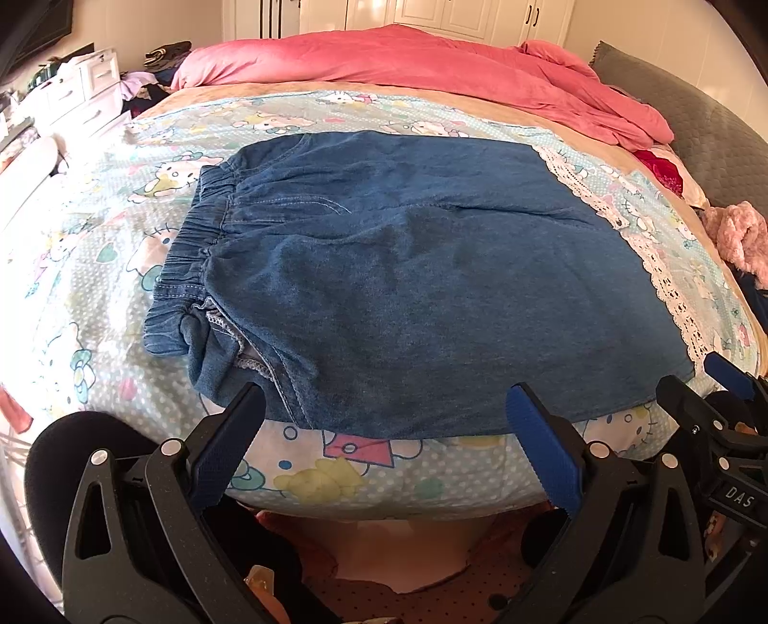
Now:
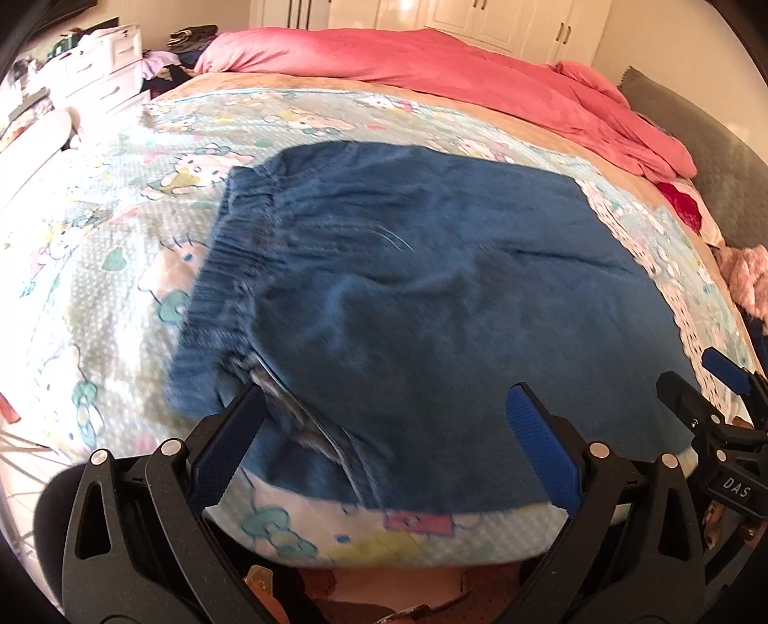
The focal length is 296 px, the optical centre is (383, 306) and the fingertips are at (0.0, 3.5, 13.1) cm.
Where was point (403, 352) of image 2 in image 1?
[334, 290]
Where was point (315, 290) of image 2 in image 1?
[263, 250]
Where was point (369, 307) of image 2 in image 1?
[306, 257]
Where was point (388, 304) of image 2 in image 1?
[323, 254]
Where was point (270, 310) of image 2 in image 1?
[225, 266]
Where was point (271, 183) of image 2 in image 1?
[234, 175]
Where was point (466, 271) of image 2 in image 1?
[397, 224]
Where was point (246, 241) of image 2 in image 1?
[210, 220]
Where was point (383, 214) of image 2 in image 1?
[328, 188]
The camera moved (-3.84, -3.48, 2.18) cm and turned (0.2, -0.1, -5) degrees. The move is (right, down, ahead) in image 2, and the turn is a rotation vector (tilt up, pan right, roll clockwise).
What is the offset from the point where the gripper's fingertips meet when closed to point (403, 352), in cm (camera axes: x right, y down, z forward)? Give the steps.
In image 1: (334, 290)
Lens distortion: small
With the camera's turn undone = (334, 290) rotated by (-0.2, 0.1, 5) degrees = (336, 287)
Parallax in x = 336 − 403 = -67 px
Pixels from centre = 336 − 383 = -47 px
Depth = (focal length × move right − pixels from centre × move ahead) / parallax = (296 × (-3.84) − (-47) × 2.18) / (-67) = (-1136.64 − (-102.46)) / (-67) = -1034.18 / (-67) = 15.4 cm
Right of the camera = (x − centre x) × depth / focal length = (403 − 383) × 15.4 / 296 = 1.0 cm
Down from the camera = (y − centre y) × depth / focal length = (352 − 306) × 15.4 / 296 = 2.4 cm
Offset = (right, down, depth) − fingertips = (1.0, 2.4, 15.4) − (0.0, 3.5, 13.1) = (1.0, -1.1, 2.3) cm
Between the fingers? no
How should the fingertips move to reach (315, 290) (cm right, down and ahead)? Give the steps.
In image 1: (263, 250)
Lens distortion: too large to triangulate
Depth ≈ 15.9 cm
Right of the camera = (x − centre x) × depth / focal length = (315 − 383) × 15.9 / 296 = -3.7 cm
Down from the camera = (y − centre y) × depth / focal length = (290 − 306) × 15.9 / 296 = -0.9 cm
Offset = (right, down, depth) − fingertips = (-3.7, -0.9, 15.9) − (0.0, 3.5, 13.1) = (-3.7, -4.4, 2.8) cm
Between the fingers? no
